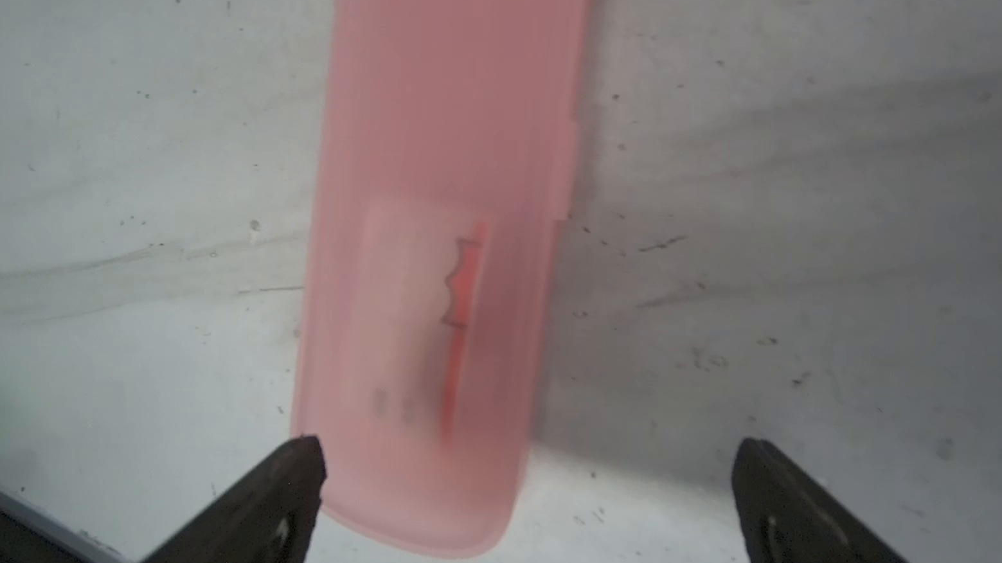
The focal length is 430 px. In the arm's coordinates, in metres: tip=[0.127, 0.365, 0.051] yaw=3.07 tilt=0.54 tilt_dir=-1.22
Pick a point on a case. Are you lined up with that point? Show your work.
Case: at (456, 167)
Spot straight below the gripper: (562, 402)
Offset right in the image ≈ -0.030 m
Offset up in the image ≈ 0.065 m
Image right, in the arm's axes = (cos(yaw), sin(yaw)) = (cos(3.07), sin(3.07)) = (-0.997, 0.072)
Image up, in the arm's axes = (-sin(yaw), cos(yaw)) = (-0.072, -0.997)
Move = offset right * image right + offset up * image up = -0.030 * (-0.997, 0.072) + 0.065 * (-0.072, -0.997) = (0.025, -0.067) m
Goal = tip + move = (0.127, 0.365) + (0.025, -0.067) = (0.152, 0.298) m
Length of the move = sqrt(0.025^2 + (-0.067)^2) = 0.072 m
Lined up (within 0.02 m)? 0.072 >= 0.02, so no
